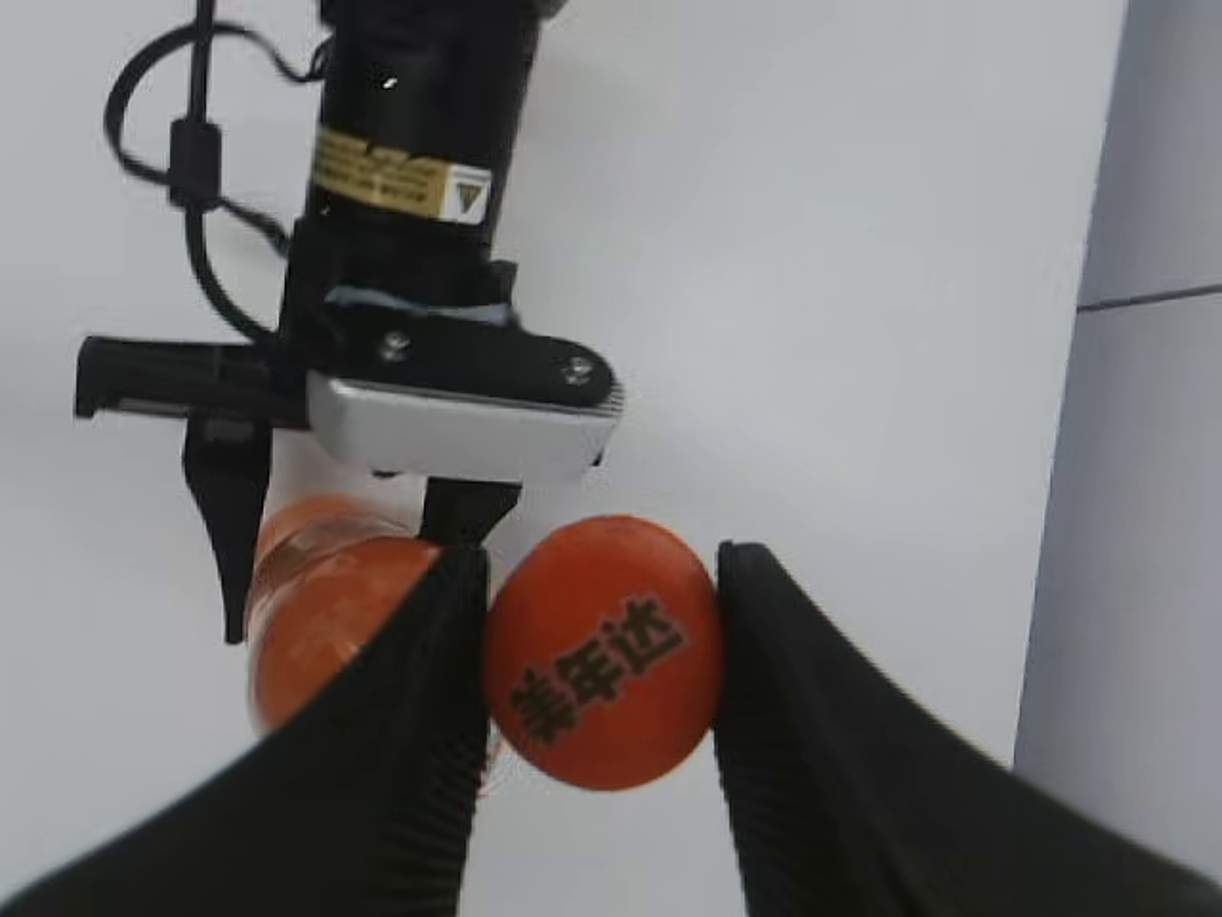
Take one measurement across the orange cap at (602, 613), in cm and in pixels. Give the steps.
Physical span ≈ 3.1 cm
Opposite edges: (602, 516), (602, 789)
Span in pixels = 789 - 516 = 273 px
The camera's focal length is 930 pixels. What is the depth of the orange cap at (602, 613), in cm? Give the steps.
Distance = focal length * physical span / span in pixels = 930 * 3.1 / 273 = 10.6 cm
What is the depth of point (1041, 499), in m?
0.51
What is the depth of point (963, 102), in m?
0.51
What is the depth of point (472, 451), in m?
0.22
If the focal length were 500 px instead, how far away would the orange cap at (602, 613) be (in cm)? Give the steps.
Distance = focal length * physical span / span in pixels = 500 * 3.1 / 273 = 5.7 cm
